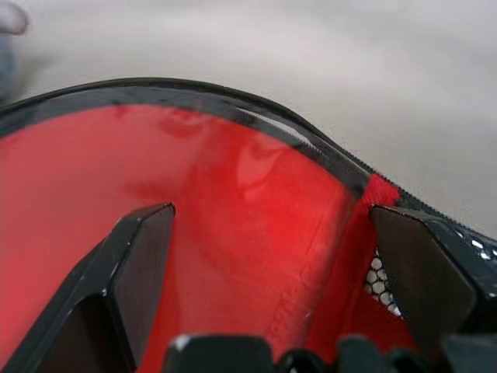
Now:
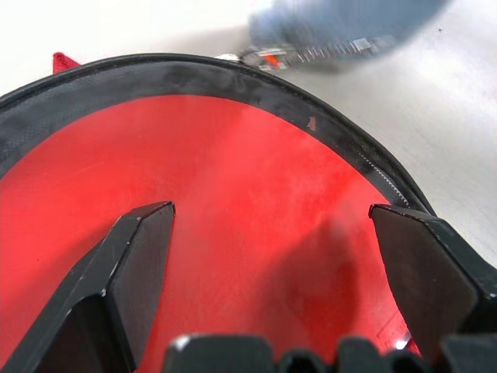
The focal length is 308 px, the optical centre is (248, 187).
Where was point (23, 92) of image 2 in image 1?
out of view
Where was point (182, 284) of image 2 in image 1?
hidden
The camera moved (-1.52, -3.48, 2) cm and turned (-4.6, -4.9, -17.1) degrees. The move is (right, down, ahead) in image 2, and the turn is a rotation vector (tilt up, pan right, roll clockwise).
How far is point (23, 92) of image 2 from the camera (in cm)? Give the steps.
In image 1: out of view, so can't triangulate
Estimated depth ≈ 10.6 cm
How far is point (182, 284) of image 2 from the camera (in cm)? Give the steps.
In image 1: hidden, so can't triangulate
Estimated depth ≈ 9.7 cm
